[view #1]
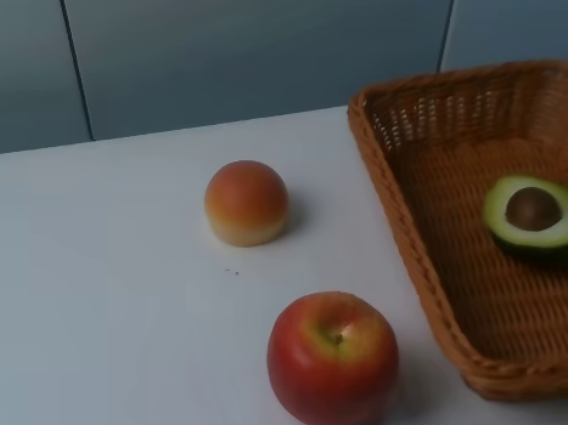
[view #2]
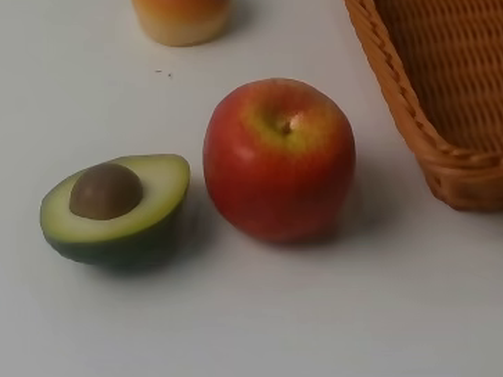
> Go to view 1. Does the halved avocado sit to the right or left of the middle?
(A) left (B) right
B
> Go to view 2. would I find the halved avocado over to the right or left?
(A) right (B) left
B
